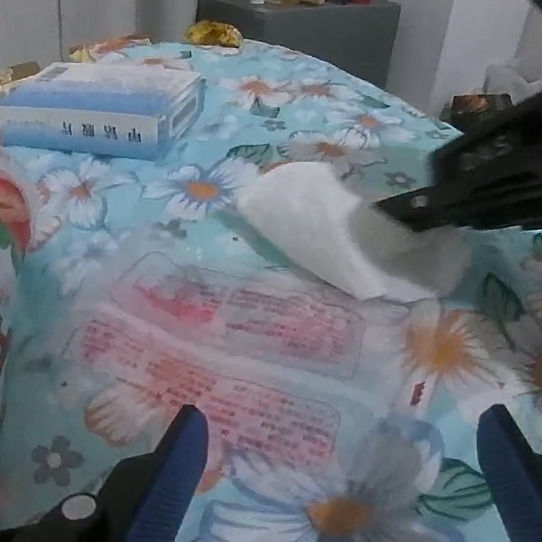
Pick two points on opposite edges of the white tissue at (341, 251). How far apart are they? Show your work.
True size ≈ 4.0 cm
Edges: (327, 282), (367, 199)
Size in the image = √((367 − 327)² + (282 − 199)²) = 92 px
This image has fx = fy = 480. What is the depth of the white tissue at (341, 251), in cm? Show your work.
Depth = focal length × true size ÷ size in the image = 480 × 4.0 ÷ 92 = 20.9 cm
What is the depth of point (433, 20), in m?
1.331
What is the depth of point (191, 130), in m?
0.293
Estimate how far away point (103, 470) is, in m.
0.125
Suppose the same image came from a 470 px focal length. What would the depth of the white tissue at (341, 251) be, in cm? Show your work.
Depth = focal length × true size ÷ size in the image = 470 × 4.0 ÷ 92 = 20.4 cm
